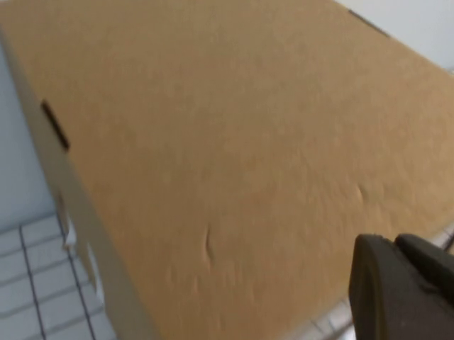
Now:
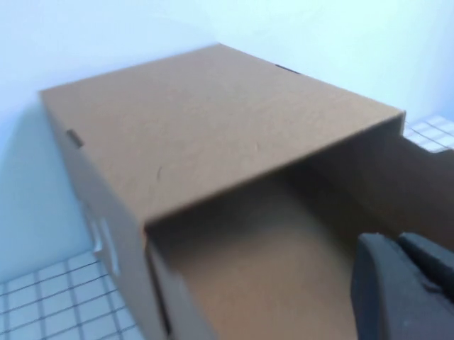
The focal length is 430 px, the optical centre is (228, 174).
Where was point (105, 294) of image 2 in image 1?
[75, 287]
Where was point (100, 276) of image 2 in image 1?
[67, 259]
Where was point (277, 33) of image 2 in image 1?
out of view
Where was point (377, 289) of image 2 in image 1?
on the gripper
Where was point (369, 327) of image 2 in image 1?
on the gripper
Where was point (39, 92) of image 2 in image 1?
out of view
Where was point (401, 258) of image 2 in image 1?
on the gripper
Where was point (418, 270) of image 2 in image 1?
on the gripper
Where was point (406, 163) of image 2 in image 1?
out of view
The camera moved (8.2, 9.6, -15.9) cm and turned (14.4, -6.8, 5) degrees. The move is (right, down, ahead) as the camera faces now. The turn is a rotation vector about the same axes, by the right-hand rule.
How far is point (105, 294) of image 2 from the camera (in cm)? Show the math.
Same point in image 1: (75, 287)
Lens distortion: small
Without the rotation = (75, 287) rotated by (-14.4, 6.8, -5) degrees = (133, 419)
Shift in y = 419 - 294 = 125 px
Pixels from centre = 419 - 174 = 245 px
Depth = (focal length × move down - pixels from centre × move ahead) / shift = (430 × 9.6 - 245 × (-15.9)) / 125 = (4128 - (-3895.5)) / 125 = 8023.5 / 125 = 64.2 cm
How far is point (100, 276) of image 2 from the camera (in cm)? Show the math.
Same point in image 1: (67, 259)
Lens distortion: small
Without the rotation = (67, 259) rotated by (-14.4, 6.8, -5) degrees = (125, 387)
Shift in y = 387 - 276 = 111 px
Pixels from centre = 387 - 174 = 213 px
Depth = (focal length × move down - pixels from centre × move ahead) / shift = (430 × 9.6 - 213 × (-15.9)) / 111 = (4128 - (-3386.7)) / 111 = 7514.7 / 111 = 67.7 cm
